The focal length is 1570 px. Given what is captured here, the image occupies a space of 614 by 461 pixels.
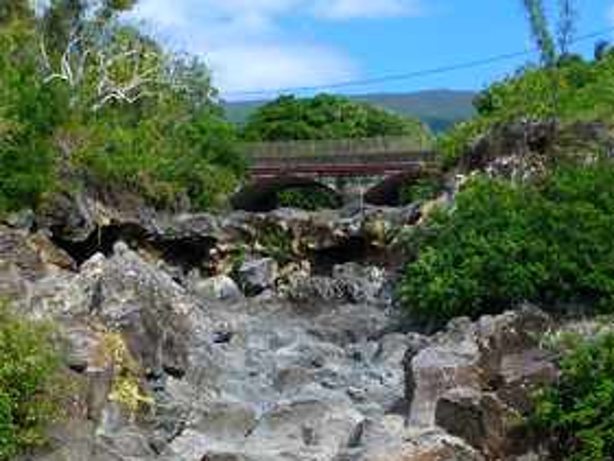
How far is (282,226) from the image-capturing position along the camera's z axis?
3050 centimetres

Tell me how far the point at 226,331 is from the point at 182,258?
25.1 ft

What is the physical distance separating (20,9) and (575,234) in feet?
87.4

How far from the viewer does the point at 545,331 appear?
18876mm

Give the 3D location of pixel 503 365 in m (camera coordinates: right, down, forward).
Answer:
(2.20, 1.52, 17.49)

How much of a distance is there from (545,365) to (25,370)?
5510mm

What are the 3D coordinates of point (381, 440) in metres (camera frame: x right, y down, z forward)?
(0.68, 1.93, 14.36)

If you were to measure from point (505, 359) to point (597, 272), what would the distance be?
140 inches

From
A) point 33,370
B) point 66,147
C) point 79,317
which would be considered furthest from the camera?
point 66,147

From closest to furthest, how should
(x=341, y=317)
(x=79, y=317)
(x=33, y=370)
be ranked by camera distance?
(x=33, y=370) < (x=79, y=317) < (x=341, y=317)

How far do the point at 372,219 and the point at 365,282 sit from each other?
2.70m

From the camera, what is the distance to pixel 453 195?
28.0 meters

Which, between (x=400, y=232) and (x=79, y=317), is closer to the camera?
(x=79, y=317)

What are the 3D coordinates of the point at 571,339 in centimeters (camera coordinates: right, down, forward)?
(275, 114, 1622)

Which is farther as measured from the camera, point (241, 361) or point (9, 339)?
point (241, 361)

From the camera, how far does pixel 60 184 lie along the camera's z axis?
1093 inches

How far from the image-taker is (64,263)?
26.1 m

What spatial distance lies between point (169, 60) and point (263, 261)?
14853 mm

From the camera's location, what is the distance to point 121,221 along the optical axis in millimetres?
29179

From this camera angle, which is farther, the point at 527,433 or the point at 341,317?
the point at 341,317

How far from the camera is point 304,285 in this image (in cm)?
2847

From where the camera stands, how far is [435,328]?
2214 centimetres

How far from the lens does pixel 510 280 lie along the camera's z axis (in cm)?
2093
